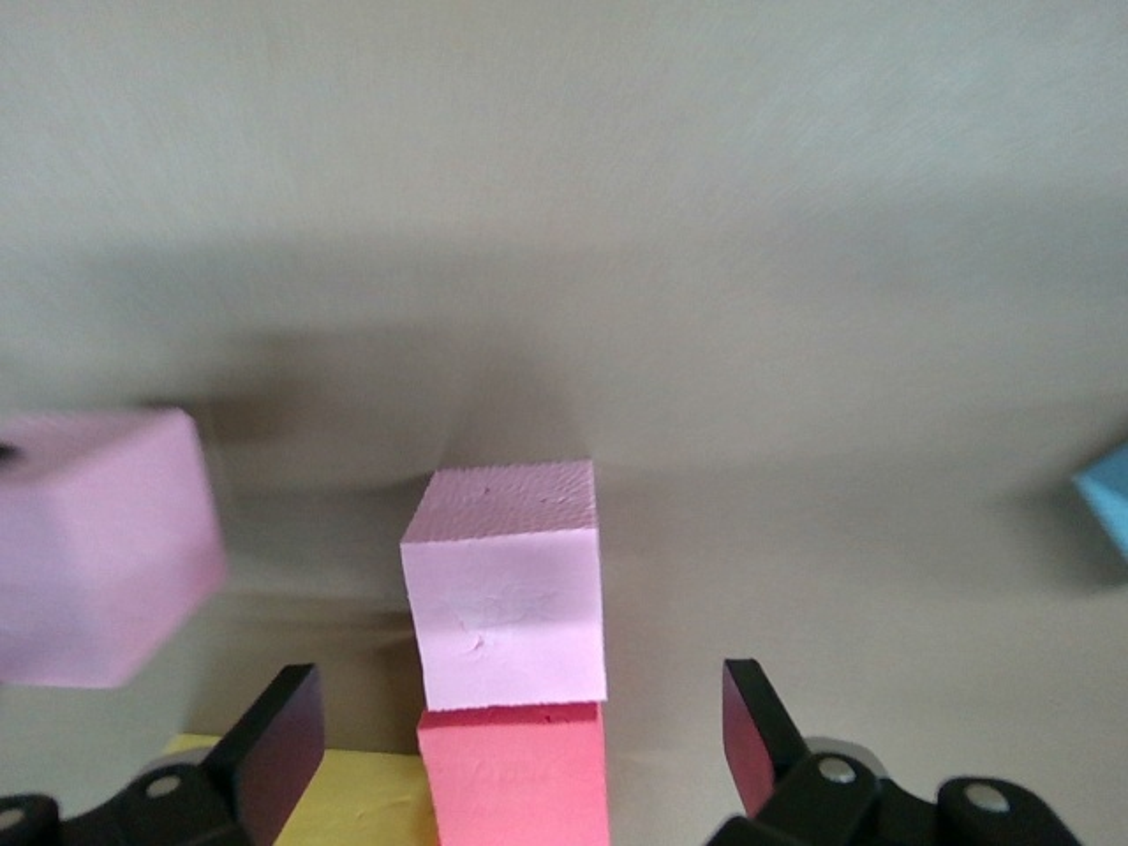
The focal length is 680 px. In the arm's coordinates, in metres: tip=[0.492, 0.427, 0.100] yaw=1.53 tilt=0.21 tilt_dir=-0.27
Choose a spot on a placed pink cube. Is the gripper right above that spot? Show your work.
Placed pink cube: at (506, 580)
Spot straight below the gripper: (537, 578)
Gap right in the image ≈ -0.009 m
Gap up in the image ≈ 0.000 m
Image right, in the arm's axes = (cos(yaw), sin(yaw)) = (cos(1.53), sin(1.53)) = (0.041, 0.999)
Image up, in the arm's axes = (-sin(yaw), cos(yaw)) = (-0.999, 0.041)
Move = gap right × image right + gap up × image up = -0.009 × (0.041, 0.999) + 0.000 × (-0.999, 0.041) = (0.000, -0.009) m
New position = tip + move = (0.492, 0.427) + (0.000, -0.009) = (0.492, 0.418) m
Length of the move = √(0.000² + (-0.009)²) = 0.009 m
Lined up (within 0.02 m)? 0.009 < 0.02, so yes
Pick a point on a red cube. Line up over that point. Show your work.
Red cube: at (513, 778)
Spot straight below the gripper: (537, 578)
Gap right in the image ≈ -0.010 m
Gap up in the image ≈ -0.079 m
Image right, in the arm's axes = (cos(yaw), sin(yaw)) = (cos(1.53), sin(1.53)) = (0.041, 0.999)
Image up, in the arm's axes = (-sin(yaw), cos(yaw)) = (-0.999, 0.041)
Move = gap right × image right + gap up × image up = -0.010 × (0.041, 0.999) + (-0.079) × (-0.999, 0.041) = (0.079, -0.013) m
New position = tip + move = (0.492, 0.427) + (0.079, -0.013) = (0.571, 0.414) m
Length of the move = √(0.079² + (-0.013)²) = 0.080 m
Lined up already (within 0.02 m)? 0.080 ≥ 0.02, so no
